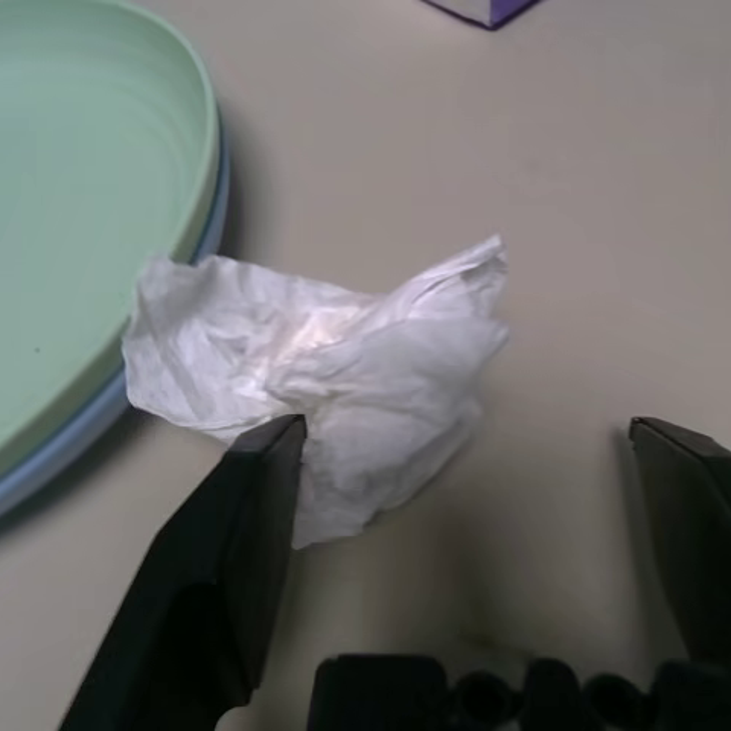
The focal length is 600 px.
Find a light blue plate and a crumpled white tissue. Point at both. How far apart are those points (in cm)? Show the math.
Light blue plate: at (31, 480), depth ~ 12.0 cm
Crumpled white tissue: at (326, 366), depth ~ 11.5 cm
Difference across the image ~ 6.5 cm
Depth difference = 12.0 - 11.5 = 0.5 cm
Straight-line distance = sqrt(difference across the image**2 + depth difference**2) = sqrt(6.5**2 + 0.5**2) = 6.5 cm
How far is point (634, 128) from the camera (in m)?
0.177
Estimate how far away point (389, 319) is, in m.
0.117
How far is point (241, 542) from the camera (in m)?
0.079
